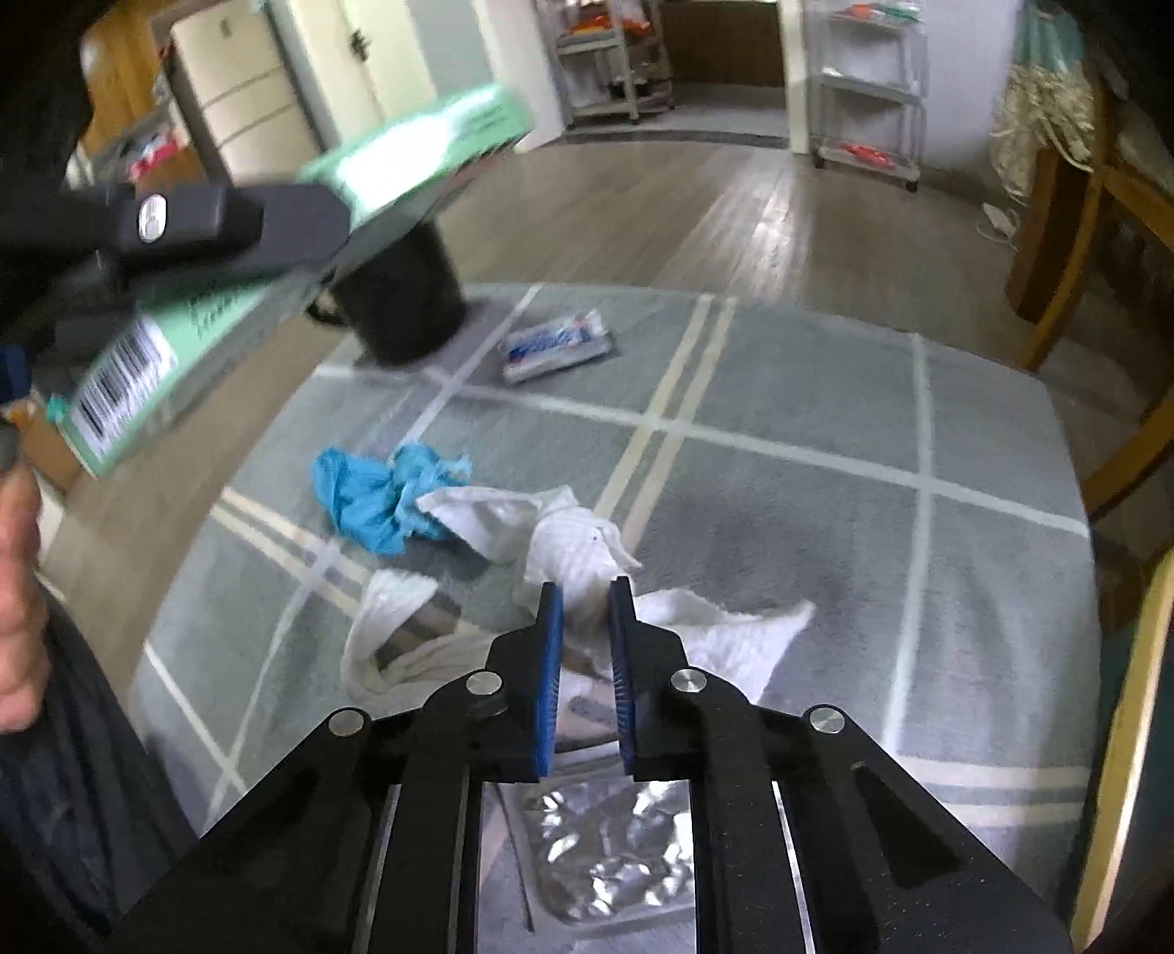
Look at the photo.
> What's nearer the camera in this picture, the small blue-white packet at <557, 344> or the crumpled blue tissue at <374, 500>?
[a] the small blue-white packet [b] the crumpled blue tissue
[b] the crumpled blue tissue
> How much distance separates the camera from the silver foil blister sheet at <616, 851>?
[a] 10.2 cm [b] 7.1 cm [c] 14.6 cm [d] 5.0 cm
[a] 10.2 cm
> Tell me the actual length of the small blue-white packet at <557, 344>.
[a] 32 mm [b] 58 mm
[b] 58 mm
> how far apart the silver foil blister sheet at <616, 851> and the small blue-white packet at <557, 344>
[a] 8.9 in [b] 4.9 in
[a] 8.9 in
